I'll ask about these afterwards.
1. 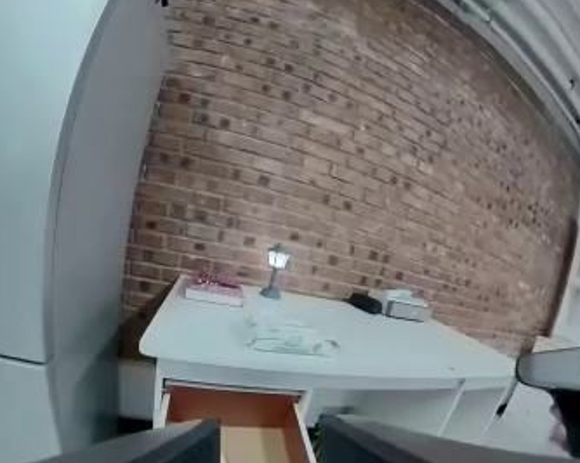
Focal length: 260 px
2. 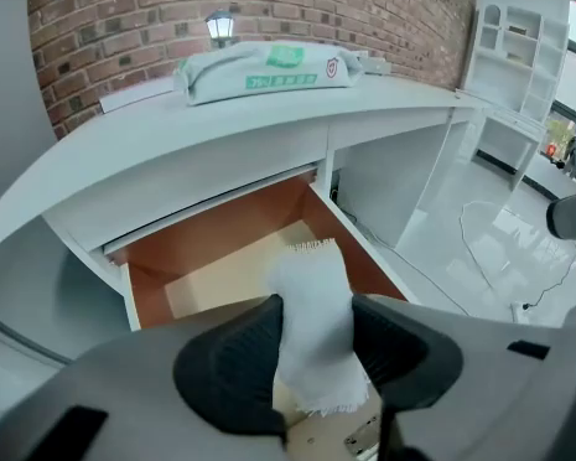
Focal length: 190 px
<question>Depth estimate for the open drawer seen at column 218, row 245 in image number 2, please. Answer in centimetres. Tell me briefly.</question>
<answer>Roughly 28.7 centimetres.</answer>
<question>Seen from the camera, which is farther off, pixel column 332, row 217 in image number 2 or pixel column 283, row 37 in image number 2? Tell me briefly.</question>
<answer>Looks like pixel column 283, row 37 in image number 2.</answer>
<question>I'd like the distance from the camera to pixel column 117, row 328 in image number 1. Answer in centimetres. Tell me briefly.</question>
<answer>I'd say 76.2 centimetres.</answer>
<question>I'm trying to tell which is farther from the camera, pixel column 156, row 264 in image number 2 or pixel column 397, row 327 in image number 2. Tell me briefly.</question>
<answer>Pixel column 156, row 264 in image number 2 is more distant.</answer>
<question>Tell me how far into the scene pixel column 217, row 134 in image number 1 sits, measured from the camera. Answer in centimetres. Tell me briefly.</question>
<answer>I'd estimate 93.5 centimetres.</answer>
